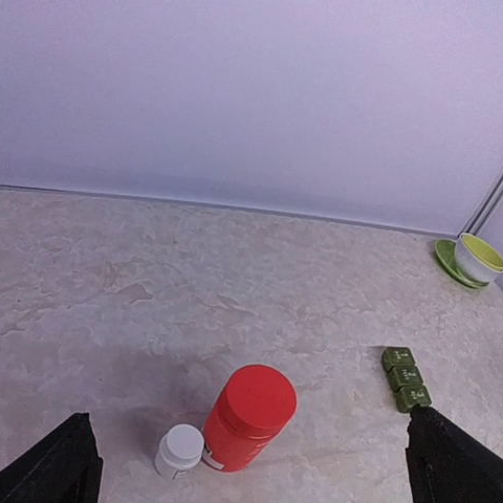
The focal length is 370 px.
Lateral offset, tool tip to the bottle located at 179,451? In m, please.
left: 0.050 metres
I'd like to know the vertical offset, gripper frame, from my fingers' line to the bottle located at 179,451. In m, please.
down: 0.146 metres
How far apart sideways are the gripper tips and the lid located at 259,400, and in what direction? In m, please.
right: 0.007 metres
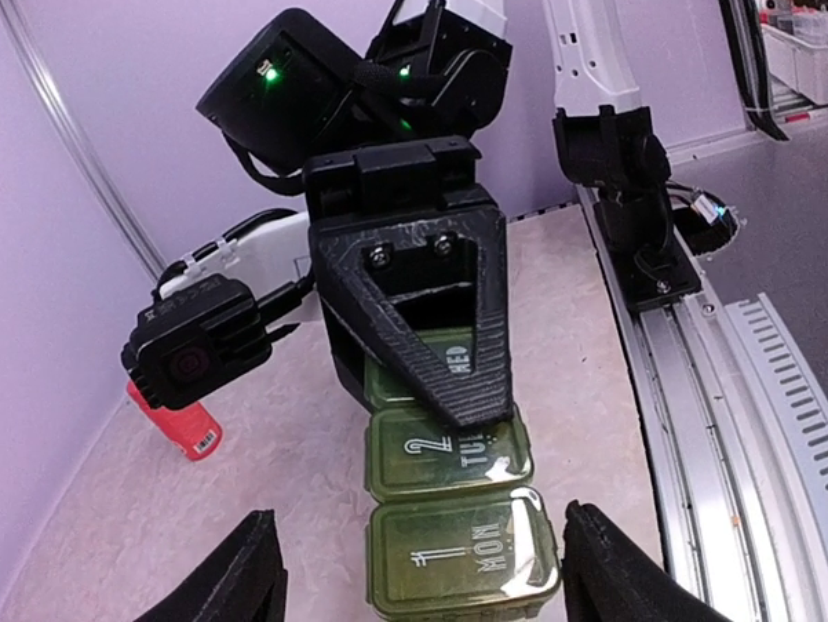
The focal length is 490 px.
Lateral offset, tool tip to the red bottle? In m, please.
left: 0.233 metres
